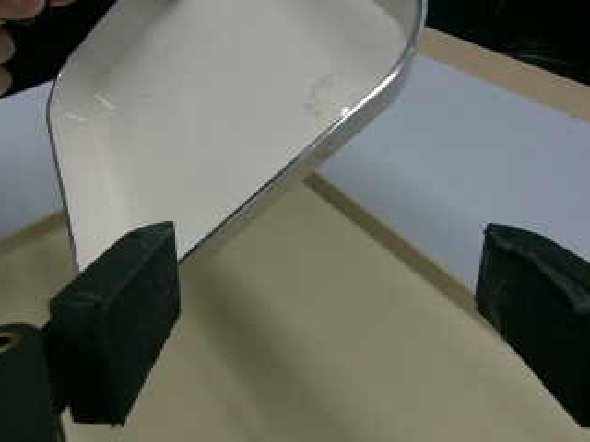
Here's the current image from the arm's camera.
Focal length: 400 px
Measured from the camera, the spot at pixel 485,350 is 21 centimetres away.
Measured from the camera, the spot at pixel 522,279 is 8 centimetres away.
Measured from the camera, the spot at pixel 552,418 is 19 centimetres away.
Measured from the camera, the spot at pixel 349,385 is 20 centimetres away.
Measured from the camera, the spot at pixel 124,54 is 24 centimetres away.
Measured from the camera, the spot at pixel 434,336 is 22 centimetres away.
